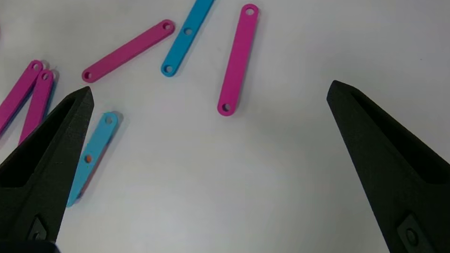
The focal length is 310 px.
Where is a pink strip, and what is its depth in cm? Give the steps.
Position in the image: (163, 29)
Endpoints: (83, 79), (173, 23)
Size in pixels = √((173 − 83)² + (79 − 23)²) = 106 px
Real size ≈ 13.2 cm
Distance from the camera = focal length × real size / size in pixels = 310 × 13.2 / 106 = 38.6 cm
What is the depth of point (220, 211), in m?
0.326
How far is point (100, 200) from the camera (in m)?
0.350
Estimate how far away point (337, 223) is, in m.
0.306
